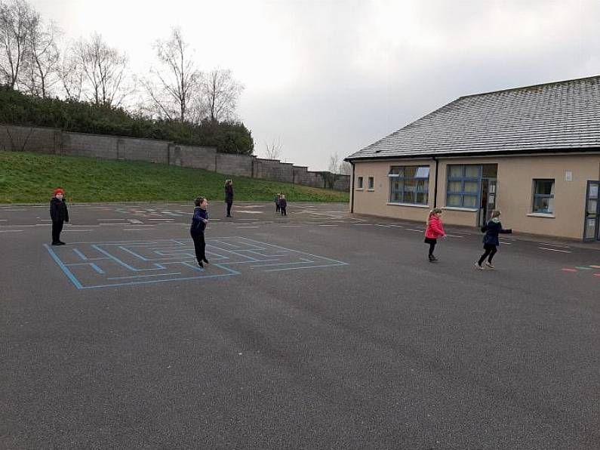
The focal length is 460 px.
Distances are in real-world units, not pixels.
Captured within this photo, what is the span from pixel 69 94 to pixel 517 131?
4544 centimetres

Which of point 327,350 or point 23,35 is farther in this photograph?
point 23,35

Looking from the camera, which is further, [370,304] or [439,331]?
[370,304]

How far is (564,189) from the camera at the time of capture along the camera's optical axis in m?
18.5

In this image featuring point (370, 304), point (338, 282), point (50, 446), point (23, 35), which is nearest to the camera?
point (50, 446)

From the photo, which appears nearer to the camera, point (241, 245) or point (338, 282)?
point (338, 282)

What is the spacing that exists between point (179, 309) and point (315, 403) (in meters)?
3.59

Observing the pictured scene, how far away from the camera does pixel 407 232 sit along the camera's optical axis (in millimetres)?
20031

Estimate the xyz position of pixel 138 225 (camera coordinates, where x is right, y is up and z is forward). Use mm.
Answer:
(-6677, -16, 19172)

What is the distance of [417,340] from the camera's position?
234 inches

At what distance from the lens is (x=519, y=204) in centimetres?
2011

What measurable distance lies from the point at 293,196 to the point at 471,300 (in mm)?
36147

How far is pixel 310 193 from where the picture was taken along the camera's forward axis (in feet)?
155

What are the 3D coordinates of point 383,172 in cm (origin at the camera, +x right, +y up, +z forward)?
(488, 309, 2728)

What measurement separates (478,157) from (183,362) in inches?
776

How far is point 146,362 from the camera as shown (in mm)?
5039

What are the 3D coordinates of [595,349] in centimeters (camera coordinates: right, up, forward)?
(369, -156, 580)

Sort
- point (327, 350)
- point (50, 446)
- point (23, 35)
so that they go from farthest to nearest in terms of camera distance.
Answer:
point (23, 35)
point (327, 350)
point (50, 446)

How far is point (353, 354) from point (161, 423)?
7.95 feet

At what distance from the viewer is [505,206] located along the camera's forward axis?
20.6 meters

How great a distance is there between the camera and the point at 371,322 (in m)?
6.71

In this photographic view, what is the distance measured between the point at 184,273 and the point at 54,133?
3387 cm

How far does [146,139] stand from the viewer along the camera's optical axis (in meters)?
43.4
